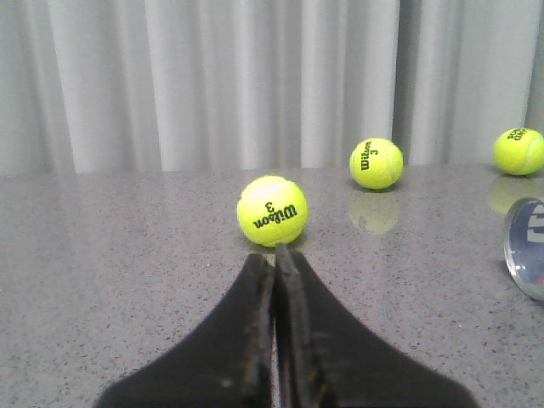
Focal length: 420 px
Along the camera's viewing axis, point (431,48) is 62.5cm out.
Between point (306,69) and point (178,250), the one closer to the camera is point (178,250).
Between point (184,26) and point (66,337), the more distant from the lens is point (184,26).
Between point (431,48) and point (306,69), the distance is 18.7cm.
In the real scene, point (36,197) and point (66,337) are separated by 37.4cm, point to point.
Point (23,44) lies at roughly 63.7cm from the camera.
Seen from the camera, point (36,197) lies at a depth of 59.5cm.
